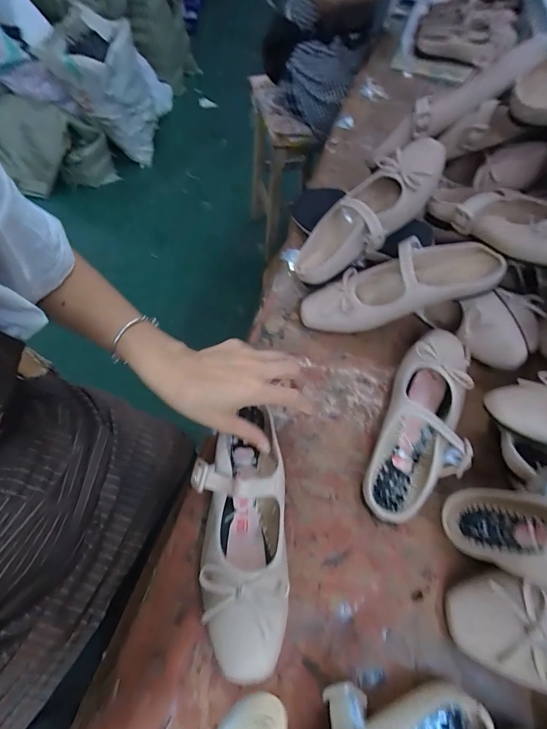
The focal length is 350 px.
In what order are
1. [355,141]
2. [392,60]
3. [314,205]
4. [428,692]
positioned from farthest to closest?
1. [392,60]
2. [355,141]
3. [314,205]
4. [428,692]

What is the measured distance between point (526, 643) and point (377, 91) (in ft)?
3.235

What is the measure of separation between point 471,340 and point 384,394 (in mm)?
128

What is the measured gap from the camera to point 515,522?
1.079 ft

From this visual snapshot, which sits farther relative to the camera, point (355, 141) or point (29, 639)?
point (355, 141)

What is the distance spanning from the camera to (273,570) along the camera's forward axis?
0.965 ft

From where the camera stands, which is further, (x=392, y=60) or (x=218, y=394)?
(x=392, y=60)

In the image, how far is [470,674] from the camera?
30.4 centimetres

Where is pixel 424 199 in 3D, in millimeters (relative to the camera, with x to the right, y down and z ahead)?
(190, -208, 443)

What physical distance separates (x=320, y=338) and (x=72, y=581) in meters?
0.385

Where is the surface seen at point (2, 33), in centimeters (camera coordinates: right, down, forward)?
(-117.0, -143.2, 152.0)

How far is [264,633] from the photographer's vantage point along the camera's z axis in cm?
28.2

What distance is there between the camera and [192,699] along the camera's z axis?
11.37 inches

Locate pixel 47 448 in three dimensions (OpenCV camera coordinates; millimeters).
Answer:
(-225, 83, 350)

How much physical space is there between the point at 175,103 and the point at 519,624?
287.9 centimetres

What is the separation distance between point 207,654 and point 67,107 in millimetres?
2165

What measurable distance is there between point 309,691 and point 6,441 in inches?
13.62

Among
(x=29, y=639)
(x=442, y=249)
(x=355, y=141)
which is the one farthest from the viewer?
(x=355, y=141)

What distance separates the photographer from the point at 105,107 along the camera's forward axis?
5.294 ft

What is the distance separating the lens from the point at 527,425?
34.7 centimetres

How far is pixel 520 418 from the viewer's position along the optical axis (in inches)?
13.78

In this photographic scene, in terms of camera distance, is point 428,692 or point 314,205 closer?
point 428,692

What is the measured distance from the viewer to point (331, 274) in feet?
1.553
